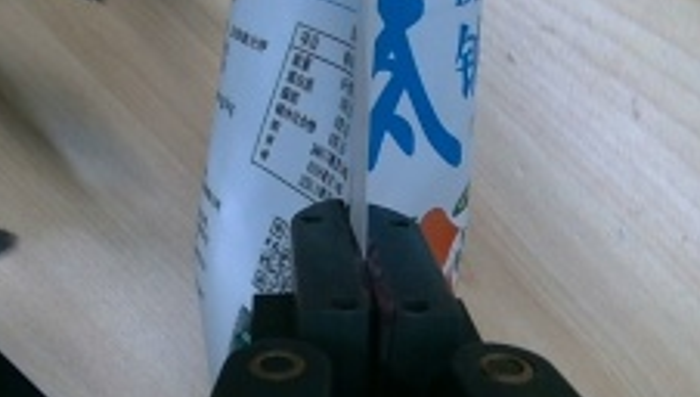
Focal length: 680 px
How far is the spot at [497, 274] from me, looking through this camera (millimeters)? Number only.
236
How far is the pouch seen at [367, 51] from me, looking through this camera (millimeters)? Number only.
98
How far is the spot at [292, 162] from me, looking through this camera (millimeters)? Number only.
117
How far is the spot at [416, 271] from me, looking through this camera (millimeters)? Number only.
88
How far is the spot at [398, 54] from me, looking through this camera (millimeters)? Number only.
103
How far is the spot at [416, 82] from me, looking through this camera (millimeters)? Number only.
109
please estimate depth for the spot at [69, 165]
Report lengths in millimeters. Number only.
225
